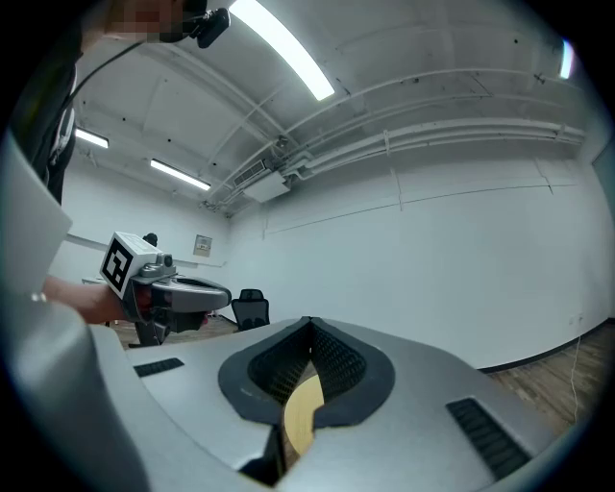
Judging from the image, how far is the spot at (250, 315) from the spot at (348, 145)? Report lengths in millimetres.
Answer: 2410 mm
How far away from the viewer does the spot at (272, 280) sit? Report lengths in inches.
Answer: 101.2 in
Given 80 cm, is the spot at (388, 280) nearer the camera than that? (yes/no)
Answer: no
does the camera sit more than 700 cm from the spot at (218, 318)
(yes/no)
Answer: no
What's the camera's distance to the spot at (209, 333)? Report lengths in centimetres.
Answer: 225.4 cm
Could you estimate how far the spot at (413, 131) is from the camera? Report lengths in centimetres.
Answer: 111.2 cm
